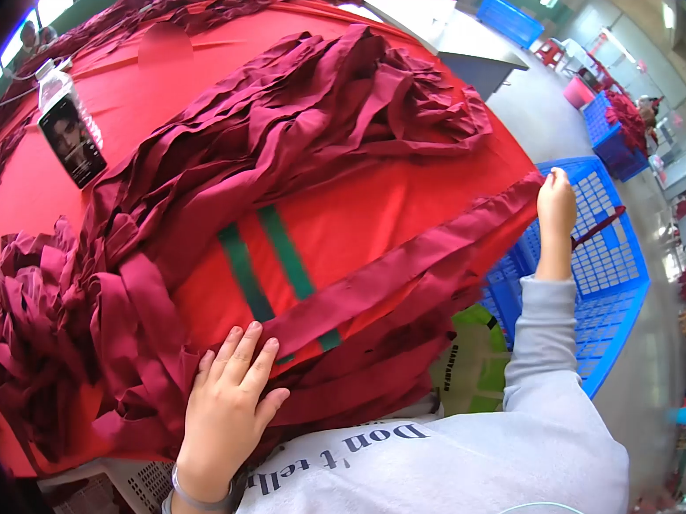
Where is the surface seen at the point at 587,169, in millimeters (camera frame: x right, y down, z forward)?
(1291, -486, 939)

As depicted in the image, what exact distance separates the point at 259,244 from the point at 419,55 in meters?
0.561

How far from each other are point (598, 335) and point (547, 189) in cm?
100.5

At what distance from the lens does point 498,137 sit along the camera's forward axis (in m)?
0.415

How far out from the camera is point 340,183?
332mm

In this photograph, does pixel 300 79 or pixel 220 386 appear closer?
pixel 220 386

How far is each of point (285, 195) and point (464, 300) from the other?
1.145 feet

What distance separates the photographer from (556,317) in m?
0.267

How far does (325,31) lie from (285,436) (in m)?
0.755

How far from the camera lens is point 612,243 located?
923 millimetres

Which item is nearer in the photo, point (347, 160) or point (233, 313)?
point (233, 313)

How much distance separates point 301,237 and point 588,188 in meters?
1.581

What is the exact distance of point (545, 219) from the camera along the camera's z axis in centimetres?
28.8

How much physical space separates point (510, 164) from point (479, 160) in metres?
0.083

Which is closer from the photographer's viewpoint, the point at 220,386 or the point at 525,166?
the point at 220,386

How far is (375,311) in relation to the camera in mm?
287

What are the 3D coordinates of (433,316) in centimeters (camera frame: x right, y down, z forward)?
(14.0, 9.2, 39.5)

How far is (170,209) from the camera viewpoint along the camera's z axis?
248 millimetres

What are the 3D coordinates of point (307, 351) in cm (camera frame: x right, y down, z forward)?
(-3.8, 9.7, 26.5)

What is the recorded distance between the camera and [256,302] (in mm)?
274

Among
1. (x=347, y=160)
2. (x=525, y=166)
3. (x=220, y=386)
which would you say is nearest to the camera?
(x=220, y=386)

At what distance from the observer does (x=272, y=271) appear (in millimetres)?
286

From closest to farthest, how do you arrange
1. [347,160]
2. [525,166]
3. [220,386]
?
[220,386] → [347,160] → [525,166]
